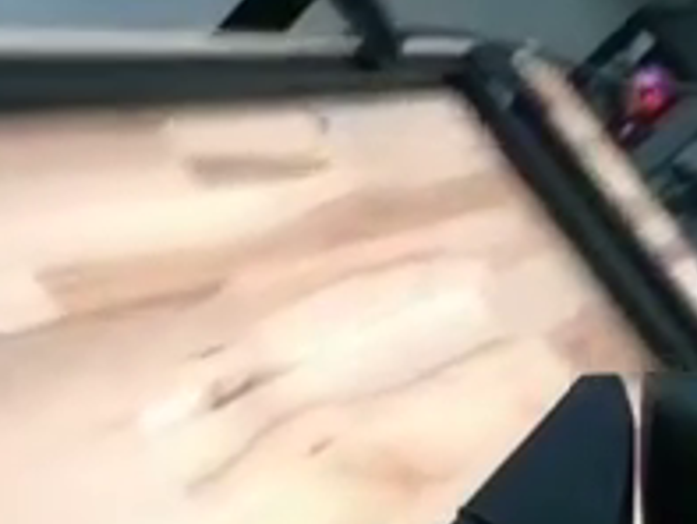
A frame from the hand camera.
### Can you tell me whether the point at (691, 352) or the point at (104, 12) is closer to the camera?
the point at (691, 352)

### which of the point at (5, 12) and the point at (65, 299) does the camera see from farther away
the point at (5, 12)

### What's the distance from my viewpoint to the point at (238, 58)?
around 0.632 metres

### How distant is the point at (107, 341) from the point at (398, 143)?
around 0.301 metres

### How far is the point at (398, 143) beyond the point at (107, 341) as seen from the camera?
around 0.253 metres

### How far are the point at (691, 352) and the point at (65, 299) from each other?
around 0.473 metres

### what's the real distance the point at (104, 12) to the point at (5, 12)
around 0.240 metres

